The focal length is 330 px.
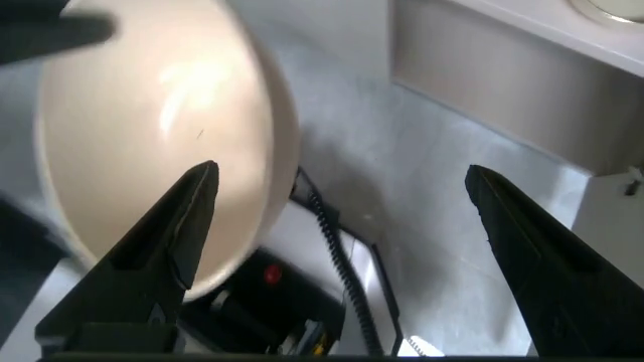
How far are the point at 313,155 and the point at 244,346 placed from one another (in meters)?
0.44

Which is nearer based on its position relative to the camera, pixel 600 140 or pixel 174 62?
pixel 174 62

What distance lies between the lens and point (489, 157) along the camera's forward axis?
28.00 inches

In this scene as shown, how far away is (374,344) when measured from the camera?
494 millimetres

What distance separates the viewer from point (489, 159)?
2.334 ft

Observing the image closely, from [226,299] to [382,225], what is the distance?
370 millimetres

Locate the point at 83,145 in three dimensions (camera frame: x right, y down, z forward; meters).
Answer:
(-0.155, -0.023, 0.211)

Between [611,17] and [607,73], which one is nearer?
[611,17]

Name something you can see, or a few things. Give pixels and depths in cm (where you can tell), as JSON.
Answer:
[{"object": "floor", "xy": [404, 172], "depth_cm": 75.3}, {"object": "bowl", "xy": [161, 131], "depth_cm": 22.6}, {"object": "dish", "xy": [609, 8]}]

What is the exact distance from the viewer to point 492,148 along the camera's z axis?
27.97 inches

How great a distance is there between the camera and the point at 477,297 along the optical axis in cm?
70.1

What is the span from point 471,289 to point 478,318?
0.06 meters

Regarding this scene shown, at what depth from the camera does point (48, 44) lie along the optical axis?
0.17 metres

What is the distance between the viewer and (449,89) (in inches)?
25.50

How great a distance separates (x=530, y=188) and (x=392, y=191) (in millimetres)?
286

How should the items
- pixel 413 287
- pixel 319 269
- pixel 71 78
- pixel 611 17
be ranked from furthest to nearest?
pixel 413 287
pixel 319 269
pixel 611 17
pixel 71 78

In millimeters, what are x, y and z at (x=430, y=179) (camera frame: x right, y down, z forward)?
(244, -3, 739)

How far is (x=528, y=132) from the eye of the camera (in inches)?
24.21
